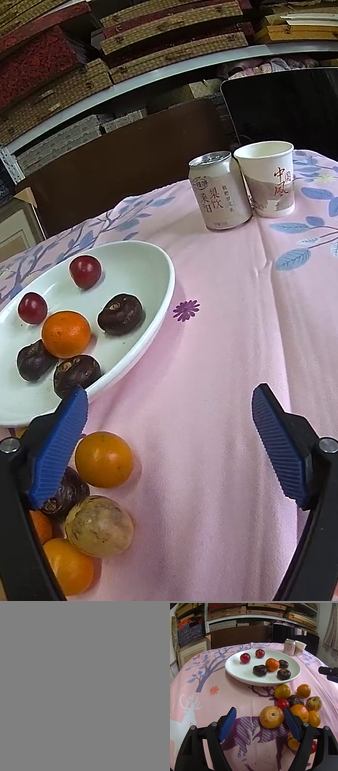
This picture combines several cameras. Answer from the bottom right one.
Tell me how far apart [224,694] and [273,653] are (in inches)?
11.09

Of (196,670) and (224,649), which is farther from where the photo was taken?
(224,649)

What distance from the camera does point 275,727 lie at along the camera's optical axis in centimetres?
13.6

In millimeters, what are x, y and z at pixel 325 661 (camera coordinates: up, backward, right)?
(507, -998, 1352)

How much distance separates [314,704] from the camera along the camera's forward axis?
0.13m

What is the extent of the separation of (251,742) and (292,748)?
2.86 inches

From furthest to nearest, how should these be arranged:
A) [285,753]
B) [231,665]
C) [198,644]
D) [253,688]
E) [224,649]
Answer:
[198,644]
[224,649]
[231,665]
[253,688]
[285,753]

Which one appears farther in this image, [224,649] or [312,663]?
[224,649]

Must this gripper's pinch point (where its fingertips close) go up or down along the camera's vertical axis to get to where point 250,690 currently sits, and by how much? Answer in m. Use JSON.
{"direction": "up", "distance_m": 0.027}

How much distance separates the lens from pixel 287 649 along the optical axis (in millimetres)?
373

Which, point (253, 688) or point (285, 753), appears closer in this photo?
point (285, 753)

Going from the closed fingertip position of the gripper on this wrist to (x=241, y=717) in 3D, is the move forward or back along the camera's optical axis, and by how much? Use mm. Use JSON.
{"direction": "forward", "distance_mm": 24}

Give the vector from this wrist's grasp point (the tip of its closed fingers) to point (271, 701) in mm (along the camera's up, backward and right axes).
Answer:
(2, -51, 31)

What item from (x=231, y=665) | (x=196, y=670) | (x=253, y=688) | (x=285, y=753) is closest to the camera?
(x=285, y=753)

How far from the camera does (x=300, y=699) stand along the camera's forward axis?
0.514ft

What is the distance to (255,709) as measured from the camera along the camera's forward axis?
166 mm

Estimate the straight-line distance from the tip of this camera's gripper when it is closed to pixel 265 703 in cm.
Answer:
5.1

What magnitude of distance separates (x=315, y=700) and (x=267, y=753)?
0.483 feet

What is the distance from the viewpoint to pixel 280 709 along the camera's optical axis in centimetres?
13.6

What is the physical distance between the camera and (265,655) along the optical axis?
34.8 cm

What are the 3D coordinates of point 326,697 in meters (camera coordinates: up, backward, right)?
(-0.033, -0.176, 0.235)

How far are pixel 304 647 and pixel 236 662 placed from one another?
375 millimetres

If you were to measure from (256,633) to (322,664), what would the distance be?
94.6 centimetres

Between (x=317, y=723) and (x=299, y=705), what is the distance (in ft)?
0.20

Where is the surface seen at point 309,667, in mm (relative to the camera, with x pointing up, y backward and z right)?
(94, -298, 258)

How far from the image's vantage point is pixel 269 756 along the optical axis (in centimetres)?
9.6

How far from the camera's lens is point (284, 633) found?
2.867ft
